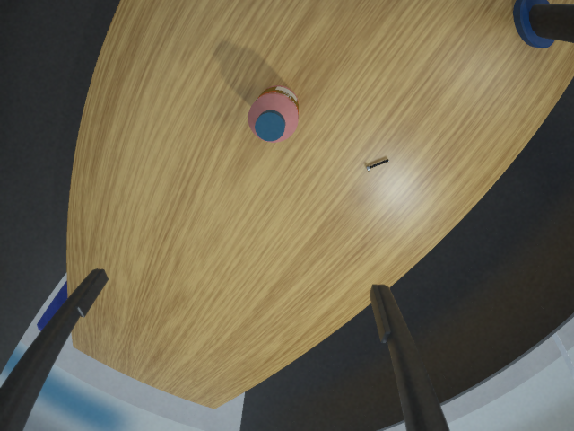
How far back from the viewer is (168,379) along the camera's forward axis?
2.906ft

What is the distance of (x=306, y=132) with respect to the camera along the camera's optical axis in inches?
15.43

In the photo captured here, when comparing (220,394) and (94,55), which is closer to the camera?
(94,55)

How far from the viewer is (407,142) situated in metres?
0.389

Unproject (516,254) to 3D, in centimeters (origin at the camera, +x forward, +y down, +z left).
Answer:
(43.3, 7.6, -44.7)

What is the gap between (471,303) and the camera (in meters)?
0.483

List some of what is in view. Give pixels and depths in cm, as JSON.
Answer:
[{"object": "bolt", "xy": [377, 164], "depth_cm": 40.5}, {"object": "bottle", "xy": [274, 114], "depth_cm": 26.8}]

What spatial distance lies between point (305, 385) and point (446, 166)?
79.4cm

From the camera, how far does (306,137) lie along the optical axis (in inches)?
15.60

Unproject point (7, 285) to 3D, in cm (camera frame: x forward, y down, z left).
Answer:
(57.9, 22.2, 87.9)

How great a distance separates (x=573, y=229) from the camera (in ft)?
1.075

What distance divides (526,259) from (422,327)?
0.908 ft

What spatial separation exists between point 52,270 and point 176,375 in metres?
0.683

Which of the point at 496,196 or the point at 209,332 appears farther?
the point at 209,332

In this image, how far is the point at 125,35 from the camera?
1.025 feet

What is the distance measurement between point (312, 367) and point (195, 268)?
1.883 feet

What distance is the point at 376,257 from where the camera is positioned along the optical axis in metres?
0.510
